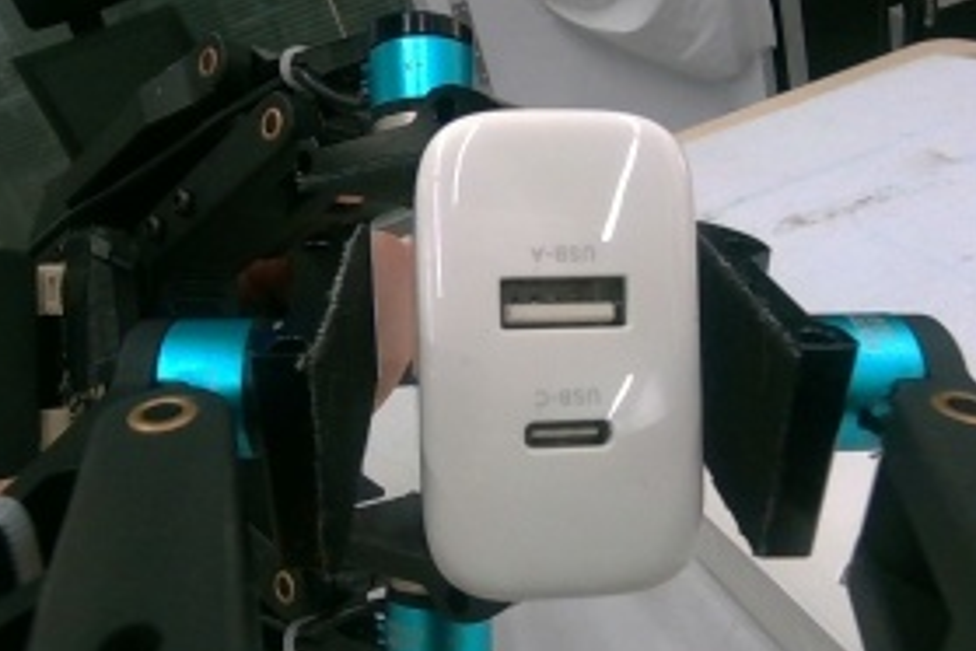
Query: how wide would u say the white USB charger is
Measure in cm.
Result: Around 3.4 centimeters
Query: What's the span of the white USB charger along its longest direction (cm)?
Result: Around 6.2 centimeters
